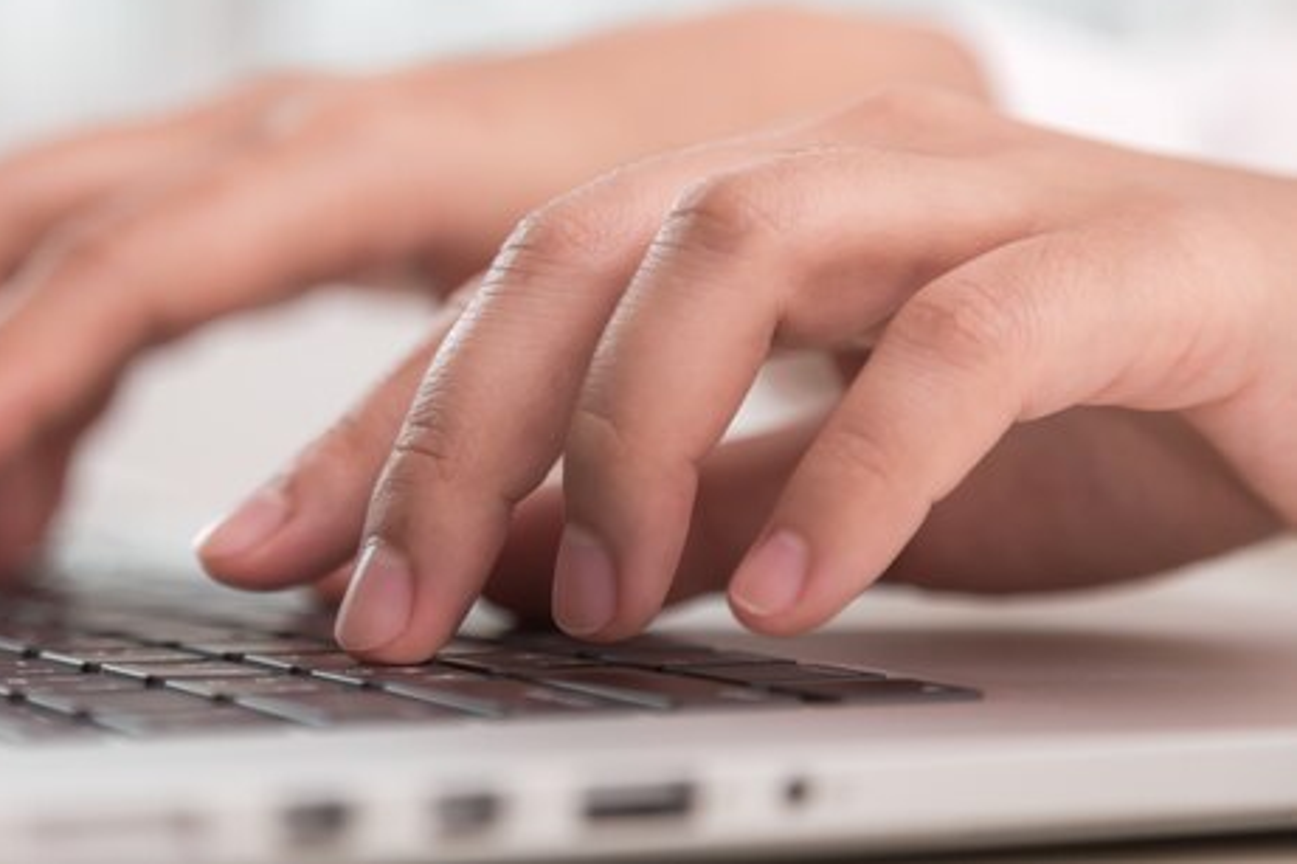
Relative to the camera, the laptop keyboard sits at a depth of 54.5 cm.
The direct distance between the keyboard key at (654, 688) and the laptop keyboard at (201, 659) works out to 7.0 cm.
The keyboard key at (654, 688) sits 50.8 cm from the camera.
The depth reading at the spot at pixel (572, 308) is 56.0 cm.
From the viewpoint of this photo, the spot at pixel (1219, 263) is 55.3 cm away.
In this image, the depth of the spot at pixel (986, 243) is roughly 55.5 cm.
